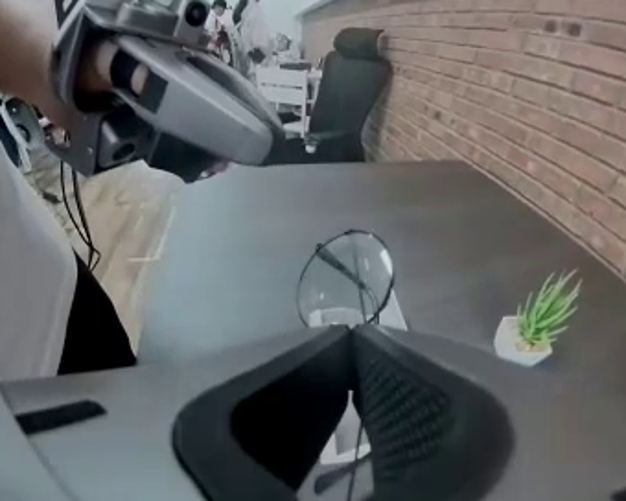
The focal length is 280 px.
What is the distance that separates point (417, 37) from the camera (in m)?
0.906

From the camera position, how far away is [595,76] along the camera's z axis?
0.324 metres

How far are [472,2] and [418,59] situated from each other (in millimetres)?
366

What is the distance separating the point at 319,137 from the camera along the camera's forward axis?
111.3cm

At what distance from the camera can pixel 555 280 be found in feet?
1.260

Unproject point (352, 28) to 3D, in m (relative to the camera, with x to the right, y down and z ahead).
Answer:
(0.196, -1.238, 1.238)

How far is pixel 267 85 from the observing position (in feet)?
5.731

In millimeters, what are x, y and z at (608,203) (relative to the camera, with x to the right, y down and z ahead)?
(597, -62, 379)

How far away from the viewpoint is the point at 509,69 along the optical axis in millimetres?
537

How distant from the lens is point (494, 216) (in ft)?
1.763

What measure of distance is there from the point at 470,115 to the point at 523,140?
236 millimetres

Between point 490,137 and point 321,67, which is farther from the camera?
point 321,67

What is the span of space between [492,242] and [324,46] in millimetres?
2782

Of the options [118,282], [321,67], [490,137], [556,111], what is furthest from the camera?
[321,67]

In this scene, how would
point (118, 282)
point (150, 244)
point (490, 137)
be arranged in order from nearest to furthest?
point (490, 137), point (118, 282), point (150, 244)

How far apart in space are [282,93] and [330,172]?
4.786ft

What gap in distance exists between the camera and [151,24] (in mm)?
121

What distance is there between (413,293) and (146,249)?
5.094ft

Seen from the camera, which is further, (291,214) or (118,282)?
(118,282)

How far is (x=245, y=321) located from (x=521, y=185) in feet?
2.361

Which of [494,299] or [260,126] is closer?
[260,126]

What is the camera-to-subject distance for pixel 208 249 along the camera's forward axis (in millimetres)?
432

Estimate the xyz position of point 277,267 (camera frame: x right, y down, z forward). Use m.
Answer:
(-0.052, 0.026, 0.411)
